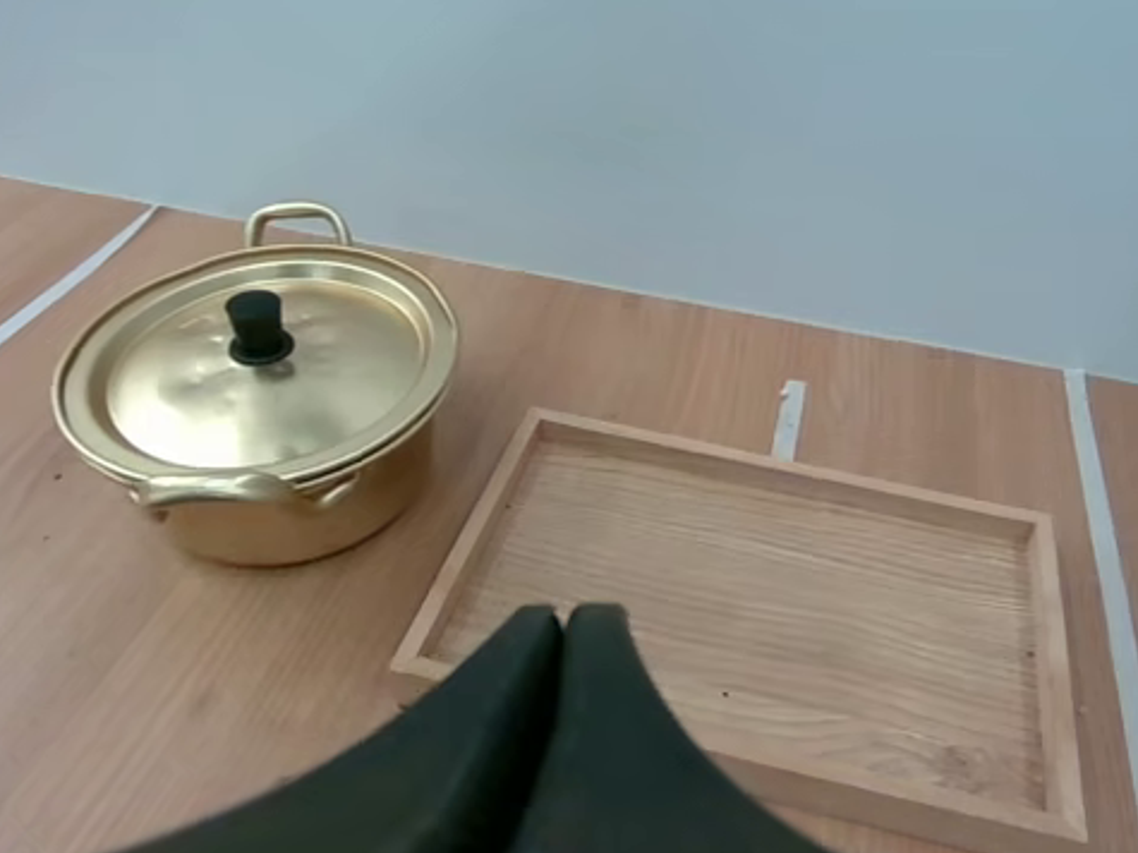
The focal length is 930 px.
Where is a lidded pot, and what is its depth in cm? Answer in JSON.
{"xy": [264, 398], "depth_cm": 38.6}
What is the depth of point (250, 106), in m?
0.57
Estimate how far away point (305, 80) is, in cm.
54.8
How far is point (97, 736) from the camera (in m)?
0.35
